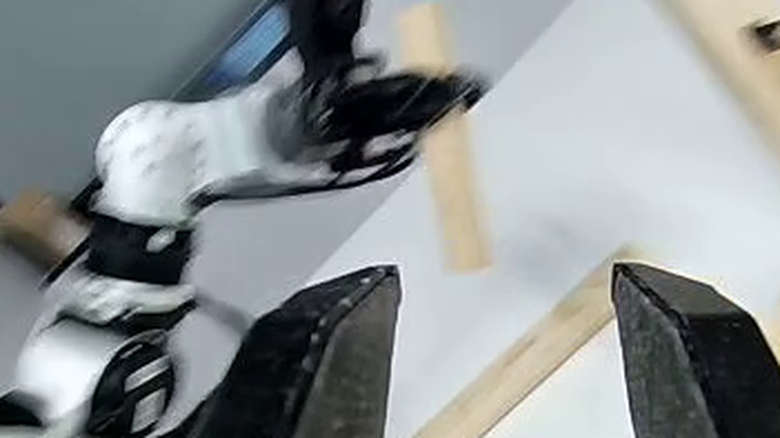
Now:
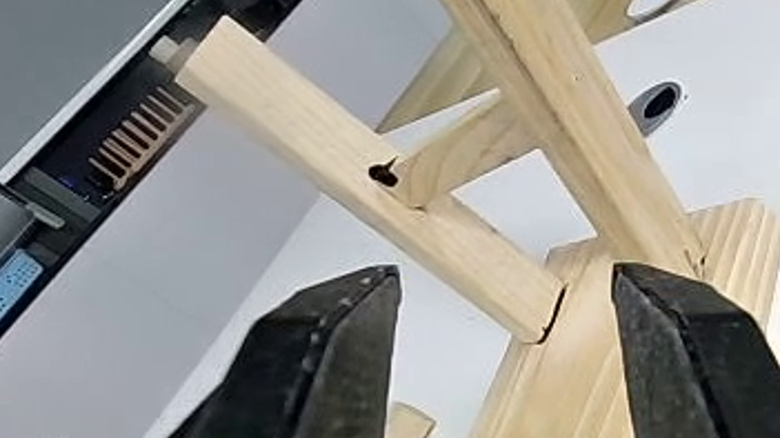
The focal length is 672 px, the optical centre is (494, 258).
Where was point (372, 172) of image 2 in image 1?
[755, 31]
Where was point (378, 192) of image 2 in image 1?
[751, 54]
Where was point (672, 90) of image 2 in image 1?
out of view
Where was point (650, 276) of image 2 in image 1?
on the gripper
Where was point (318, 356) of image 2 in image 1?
on the gripper
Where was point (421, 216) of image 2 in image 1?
out of view
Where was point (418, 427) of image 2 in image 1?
hidden
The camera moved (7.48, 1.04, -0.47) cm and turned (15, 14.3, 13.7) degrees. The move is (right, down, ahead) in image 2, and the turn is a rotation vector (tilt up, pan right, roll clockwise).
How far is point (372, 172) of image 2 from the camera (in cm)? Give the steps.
Match in image 1: (755, 31)
Lens distortion: small
With the camera's turn undone = (755, 31) rotated by (-15, -14.3, -13.7) degrees = (533, 191)
Shift in x = 533 - 372 = 161 px
Pixels from centre = 533 - 494 = 39 px
Depth = (focal length * move right - pixels from centre * move ahead) / shift = (672 * 7.48 - 39 * (-0.47)) / 161 = (5026.56 - (-18.33)) / 161 = 5044.89 / 161 = 31.3 cm
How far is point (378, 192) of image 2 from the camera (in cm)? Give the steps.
Match in image 1: (751, 54)
Lens distortion: small
With the camera's turn undone = (751, 54) rotated by (-15, -14.3, -13.7) degrees = (536, 211)
Shift in x = 536 - 378 = 158 px
Pixels from centre = 536 - 494 = 42 px
Depth = (focal length * move right - pixels from centre * move ahead) / shift = (672 * 7.48 - 42 * (-0.47)) / 158 = (5026.56 - (-19.74)) / 158 = 5046.3 / 158 = 31.9 cm
